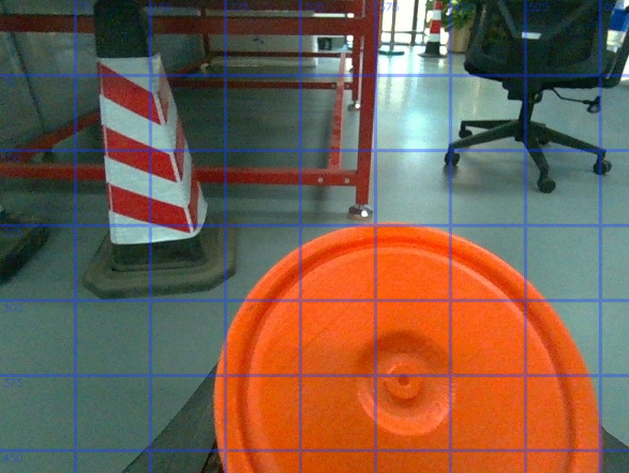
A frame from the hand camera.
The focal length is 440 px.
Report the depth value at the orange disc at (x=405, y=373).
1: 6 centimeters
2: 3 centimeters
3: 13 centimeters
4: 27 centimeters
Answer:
1
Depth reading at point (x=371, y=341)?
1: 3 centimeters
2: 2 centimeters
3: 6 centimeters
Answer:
3
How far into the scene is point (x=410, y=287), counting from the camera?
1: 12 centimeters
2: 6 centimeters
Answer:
2
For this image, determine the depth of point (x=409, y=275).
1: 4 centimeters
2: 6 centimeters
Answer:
2
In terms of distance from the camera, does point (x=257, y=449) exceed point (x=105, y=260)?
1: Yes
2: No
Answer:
2
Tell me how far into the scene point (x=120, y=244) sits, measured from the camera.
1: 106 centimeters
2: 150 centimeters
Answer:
1
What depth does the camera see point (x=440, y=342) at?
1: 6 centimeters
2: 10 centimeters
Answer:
1
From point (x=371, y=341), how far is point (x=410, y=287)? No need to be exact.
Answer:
1 centimeter.
